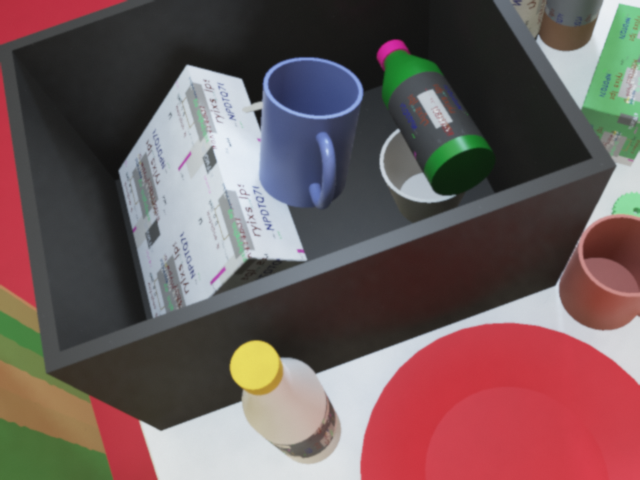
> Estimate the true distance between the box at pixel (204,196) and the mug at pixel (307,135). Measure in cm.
12.1 cm
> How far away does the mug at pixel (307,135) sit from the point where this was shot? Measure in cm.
51.0 cm
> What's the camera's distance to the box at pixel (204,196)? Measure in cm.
57.9 cm
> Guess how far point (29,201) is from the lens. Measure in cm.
49.8 cm
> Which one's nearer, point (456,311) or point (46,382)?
point (456,311)
